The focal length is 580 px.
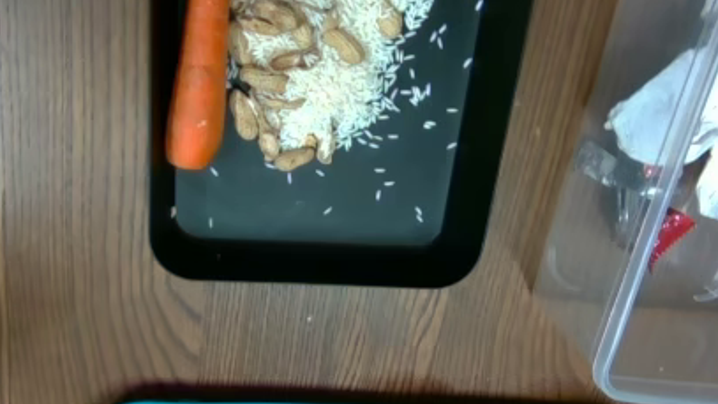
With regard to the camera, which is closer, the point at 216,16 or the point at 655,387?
the point at 216,16

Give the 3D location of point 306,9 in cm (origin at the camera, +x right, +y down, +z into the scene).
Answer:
(-2.9, -10.0, 30.5)

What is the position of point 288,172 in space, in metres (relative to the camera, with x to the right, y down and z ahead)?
(-0.042, -0.017, 0.338)

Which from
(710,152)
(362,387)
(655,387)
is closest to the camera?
(655,387)

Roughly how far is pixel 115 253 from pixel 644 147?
12.15 inches

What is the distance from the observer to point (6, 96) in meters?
0.30

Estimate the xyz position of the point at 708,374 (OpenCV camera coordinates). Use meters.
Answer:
(0.228, 0.114, 0.395)

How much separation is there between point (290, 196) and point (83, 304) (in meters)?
0.15

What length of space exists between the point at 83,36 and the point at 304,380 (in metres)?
0.25

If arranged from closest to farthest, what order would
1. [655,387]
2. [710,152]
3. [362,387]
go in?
[655,387] < [710,152] < [362,387]

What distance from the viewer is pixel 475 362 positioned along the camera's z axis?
0.41m

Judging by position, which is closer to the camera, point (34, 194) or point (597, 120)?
point (34, 194)

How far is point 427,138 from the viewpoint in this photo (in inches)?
13.80

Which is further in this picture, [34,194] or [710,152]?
[710,152]

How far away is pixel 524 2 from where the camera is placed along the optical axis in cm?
31.3

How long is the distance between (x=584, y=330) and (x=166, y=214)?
29.9 centimetres

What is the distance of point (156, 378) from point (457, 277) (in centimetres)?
20.7

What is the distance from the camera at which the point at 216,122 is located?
29.7 centimetres

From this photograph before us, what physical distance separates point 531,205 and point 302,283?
15.6cm

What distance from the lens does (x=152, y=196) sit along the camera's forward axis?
311 millimetres

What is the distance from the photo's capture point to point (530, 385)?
425mm

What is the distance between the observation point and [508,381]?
42.0 centimetres

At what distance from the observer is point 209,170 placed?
328mm
